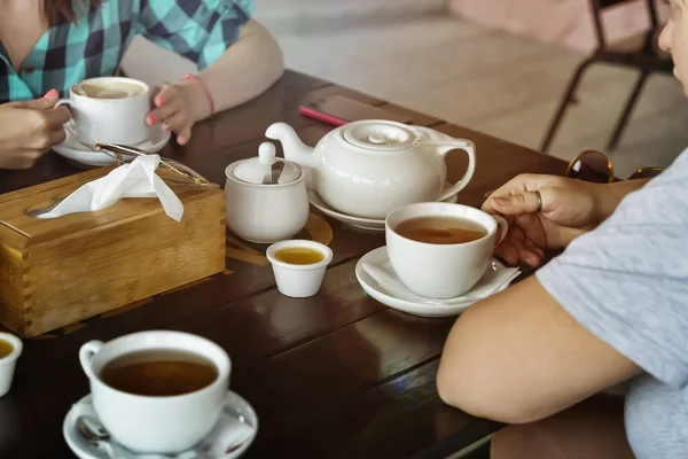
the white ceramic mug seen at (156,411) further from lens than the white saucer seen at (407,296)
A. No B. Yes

A

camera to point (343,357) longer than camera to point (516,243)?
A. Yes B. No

B

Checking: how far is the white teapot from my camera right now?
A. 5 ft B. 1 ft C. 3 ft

A

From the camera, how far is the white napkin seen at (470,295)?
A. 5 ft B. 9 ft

A

